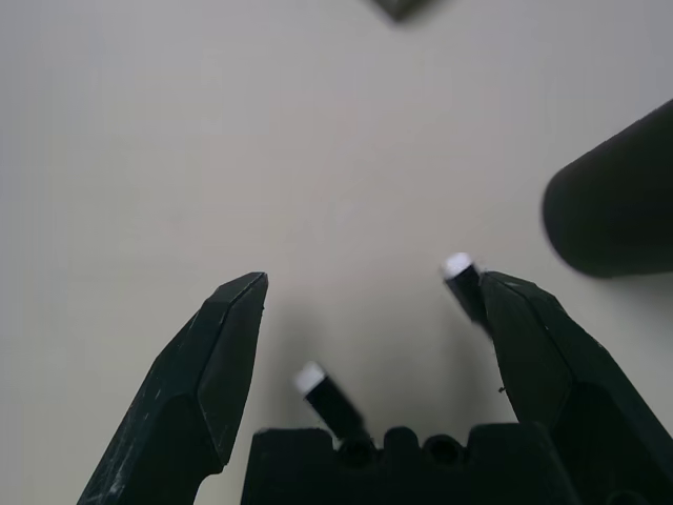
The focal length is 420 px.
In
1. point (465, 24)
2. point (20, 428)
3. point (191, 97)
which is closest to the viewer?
point (20, 428)

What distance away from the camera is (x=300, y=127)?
186mm

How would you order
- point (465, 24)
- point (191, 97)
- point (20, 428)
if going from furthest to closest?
point (465, 24)
point (191, 97)
point (20, 428)

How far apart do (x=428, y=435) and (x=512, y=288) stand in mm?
92

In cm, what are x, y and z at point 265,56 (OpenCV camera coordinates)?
(-3.0, -8.9, 19.0)

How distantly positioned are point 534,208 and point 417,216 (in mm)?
61

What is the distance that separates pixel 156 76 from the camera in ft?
0.58

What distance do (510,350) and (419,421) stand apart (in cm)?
8.1

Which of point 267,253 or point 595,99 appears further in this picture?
point 595,99

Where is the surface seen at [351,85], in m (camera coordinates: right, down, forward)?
(0.010, -0.078, 0.195)

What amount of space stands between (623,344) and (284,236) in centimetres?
16.8

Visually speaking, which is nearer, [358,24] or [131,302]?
[131,302]

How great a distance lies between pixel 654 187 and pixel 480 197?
2.68 inches

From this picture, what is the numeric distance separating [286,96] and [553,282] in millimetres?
152

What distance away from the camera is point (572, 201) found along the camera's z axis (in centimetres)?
18.0

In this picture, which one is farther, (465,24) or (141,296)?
(465,24)

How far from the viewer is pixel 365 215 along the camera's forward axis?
183 mm

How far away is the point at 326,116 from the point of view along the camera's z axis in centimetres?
18.9

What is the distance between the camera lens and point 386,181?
18.8 cm

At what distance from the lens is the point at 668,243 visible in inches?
5.87

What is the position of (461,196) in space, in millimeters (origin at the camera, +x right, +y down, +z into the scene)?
(61, -25, 194)

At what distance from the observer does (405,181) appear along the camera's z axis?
190 millimetres

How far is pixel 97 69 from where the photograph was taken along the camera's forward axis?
0.17 metres
